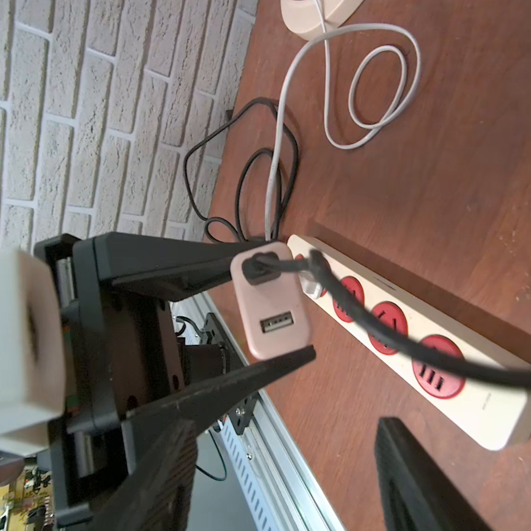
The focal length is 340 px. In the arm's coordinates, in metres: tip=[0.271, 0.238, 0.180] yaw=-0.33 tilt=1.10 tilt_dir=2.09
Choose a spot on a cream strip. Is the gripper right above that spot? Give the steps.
Cream strip: at (491, 411)
Spot straight below the gripper: (521, 381)
Gap right in the image ≈ -0.016 m
Gap up in the image ≈ -0.017 m
Image right, in the arm's axes = (cos(yaw), sin(yaw)) = (cos(-0.33), sin(-0.33)) = (0.946, -0.324)
Image up, in the arm's axes = (-sin(yaw), cos(yaw)) = (0.324, 0.946)
Move = gap right * image right + gap up * image up = -0.016 * (0.946, -0.324) + (-0.017) * (0.324, 0.946) = (-0.021, -0.011) m
New position = tip + move = (0.271, 0.238) + (-0.021, -0.011) = (0.250, 0.227) m
Distance to move = sqrt((-0.021)^2 + (-0.011)^2) = 0.024 m
Lined up (within 0.02 m)? 0.024 >= 0.02, so no
